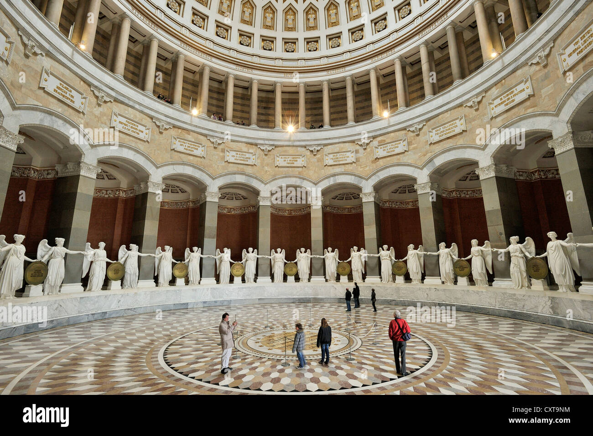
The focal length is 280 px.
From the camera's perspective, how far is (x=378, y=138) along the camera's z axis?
15258 mm

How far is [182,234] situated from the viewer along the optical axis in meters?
16.3

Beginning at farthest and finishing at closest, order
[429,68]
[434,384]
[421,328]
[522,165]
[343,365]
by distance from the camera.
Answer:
1. [429,68]
2. [522,165]
3. [421,328]
4. [343,365]
5. [434,384]

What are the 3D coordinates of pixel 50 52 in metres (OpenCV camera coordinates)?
(-8.31, -5.59, 9.41)

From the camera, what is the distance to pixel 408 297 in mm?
11336

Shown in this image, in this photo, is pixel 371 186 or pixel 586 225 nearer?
pixel 586 225

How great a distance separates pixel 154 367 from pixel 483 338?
665cm

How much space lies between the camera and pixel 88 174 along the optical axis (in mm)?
10711

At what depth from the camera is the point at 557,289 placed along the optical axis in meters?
9.50

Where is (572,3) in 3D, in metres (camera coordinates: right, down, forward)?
(8.19, -6.35, 8.24)

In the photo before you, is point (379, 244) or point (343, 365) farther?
point (379, 244)

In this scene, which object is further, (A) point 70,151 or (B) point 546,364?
(A) point 70,151

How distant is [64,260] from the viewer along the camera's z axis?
32.0 feet

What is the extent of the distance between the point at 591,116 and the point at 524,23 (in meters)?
5.14

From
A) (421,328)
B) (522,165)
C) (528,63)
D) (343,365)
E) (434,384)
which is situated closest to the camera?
(434,384)

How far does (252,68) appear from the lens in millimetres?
17562

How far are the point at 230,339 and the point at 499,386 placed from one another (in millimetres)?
3911

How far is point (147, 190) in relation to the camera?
12789 mm

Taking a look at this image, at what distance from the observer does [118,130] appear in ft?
38.7

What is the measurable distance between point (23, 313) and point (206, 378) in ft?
19.7

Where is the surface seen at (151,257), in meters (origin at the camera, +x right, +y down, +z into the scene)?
(-6.44, 1.76, 12.33)

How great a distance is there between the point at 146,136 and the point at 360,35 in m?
14.4

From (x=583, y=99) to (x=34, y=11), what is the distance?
16792 mm
